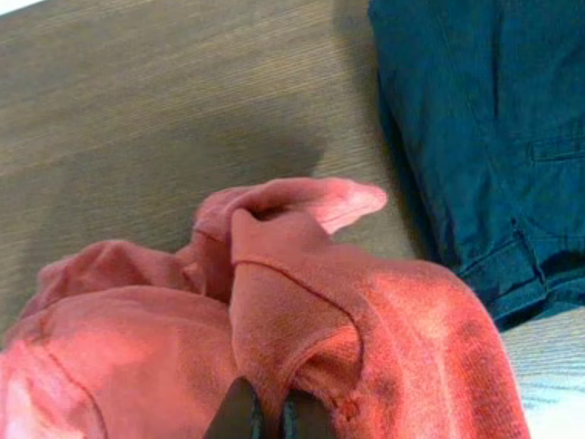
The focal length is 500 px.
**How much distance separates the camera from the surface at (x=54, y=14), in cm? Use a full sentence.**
The camera is separated from the surface at (x=54, y=14) by 44.3cm.

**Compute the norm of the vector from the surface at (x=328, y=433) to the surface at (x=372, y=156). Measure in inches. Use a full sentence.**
The estimated distance from the surface at (x=372, y=156) to the surface at (x=328, y=433) is 13.4in.

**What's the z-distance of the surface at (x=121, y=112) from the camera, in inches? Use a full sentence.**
The surface at (x=121, y=112) lies at roughly 16.8in from the camera.

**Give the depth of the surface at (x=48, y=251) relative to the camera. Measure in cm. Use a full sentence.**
The surface at (x=48, y=251) appears at a camera distance of 42.5cm.

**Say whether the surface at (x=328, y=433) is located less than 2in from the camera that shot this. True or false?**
False

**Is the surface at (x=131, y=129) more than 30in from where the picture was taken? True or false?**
False

